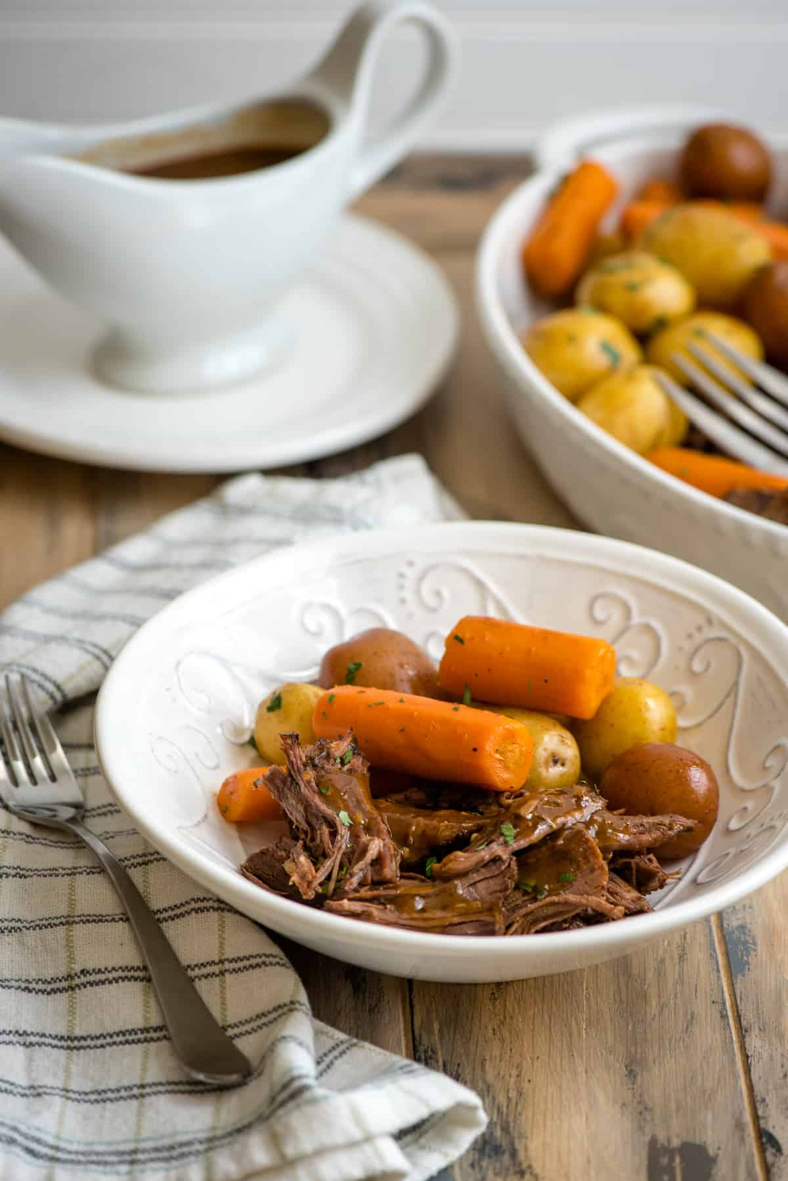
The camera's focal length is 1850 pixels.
(1) Do you know how wide the carrot chunk near column 429, row 737 is?
A: 3.8 cm
B: 2.3 cm
Solution: B
(2) Tell me how long the baby potato near column 708, row 251 is, end to end.
A: 9.9 cm
B: 5.1 cm
Solution: B
(3) Length of the carrot chunk near column 429, row 737 (longest side)?
A: 12.4 cm
B: 6.8 cm
Solution: B
(4) Which one is closer to the lens, the baby potato near column 708, row 251 or the fork handle near column 173, row 984, in this image?
A: the fork handle
B: the baby potato
Solution: A
(5) Looking at the picture, what's the actual width of the baby potato near column 708, row 251?
A: 3.5 cm
B: 15.5 cm
C: 7.4 cm
D: 1.7 cm
Solution: A
